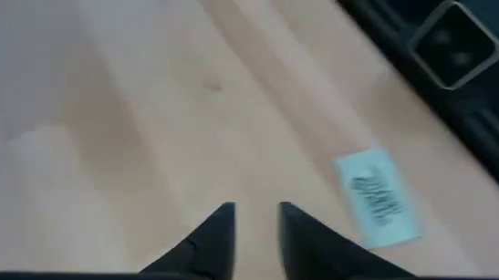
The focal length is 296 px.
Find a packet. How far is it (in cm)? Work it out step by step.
Location: (378, 198)
Edges: (360, 151), (394, 244)
Apparent span = √((394 − 360)² + (244 − 151)²) = 99 px
True span ≈ 6.3 cm
Distance from the camera = focal length × true span ÷ apparent span = 296 × 6.3 ÷ 99 = 18.8 cm
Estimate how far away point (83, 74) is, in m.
0.244
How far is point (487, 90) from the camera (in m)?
0.197
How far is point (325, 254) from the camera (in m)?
0.072
